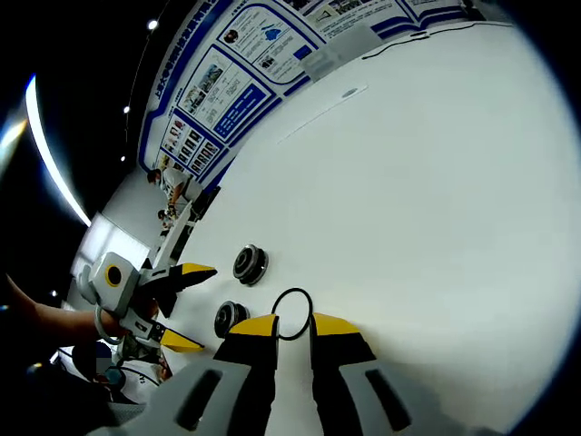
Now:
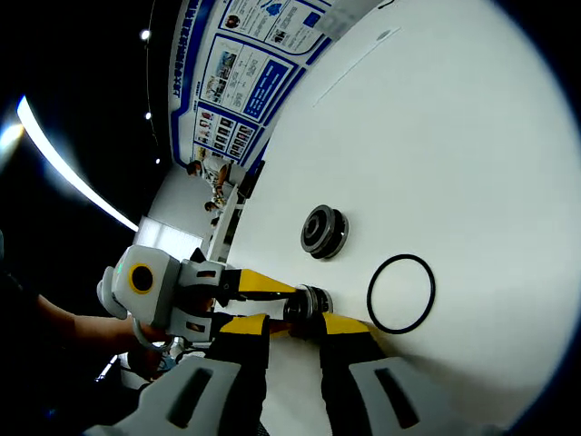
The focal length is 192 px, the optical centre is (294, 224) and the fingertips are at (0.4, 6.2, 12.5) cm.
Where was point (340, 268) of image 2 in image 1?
[257, 293]
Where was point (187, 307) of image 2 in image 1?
[138, 310]
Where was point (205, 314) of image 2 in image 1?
[149, 320]
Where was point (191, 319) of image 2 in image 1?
[139, 320]
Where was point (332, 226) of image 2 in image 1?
[255, 261]
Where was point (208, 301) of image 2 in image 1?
[154, 308]
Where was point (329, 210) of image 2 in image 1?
[254, 249]
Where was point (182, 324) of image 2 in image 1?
[133, 322]
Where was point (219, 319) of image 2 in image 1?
[157, 326]
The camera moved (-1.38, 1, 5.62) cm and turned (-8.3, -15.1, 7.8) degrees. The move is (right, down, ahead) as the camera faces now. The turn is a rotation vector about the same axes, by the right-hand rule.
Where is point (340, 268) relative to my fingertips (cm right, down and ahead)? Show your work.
Match in image 1: (257, 293)
Lens distortion: too large to triangulate
Estimated depth ≈ 13.8 cm
Right of the camera ≈ 3.5 cm
Down from the camera ≈ 3.3 cm
From the fingertips = (right, down, depth) − fingertips = (3.5, 3.3, 13.8) − (0.4, 6.2, 12.5) = (3.1, -2.9, 1.3) cm
If I closed now, would that point be between the fingertips? no
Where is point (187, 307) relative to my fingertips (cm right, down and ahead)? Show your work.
Match in image 1: (138, 310)
Lens distortion: too large to triangulate
Estimated depth ≈ 16.4 cm
Right of the camera ≈ -11.1 cm
Down from the camera ≈ 8.7 cm
From the fingertips = (right, down, depth) − fingertips = (-11.1, 8.7, 16.4) − (0.4, 6.2, 12.5) = (-11.5, 2.5, 3.9) cm
If I closed now, would that point be between the fingertips? no
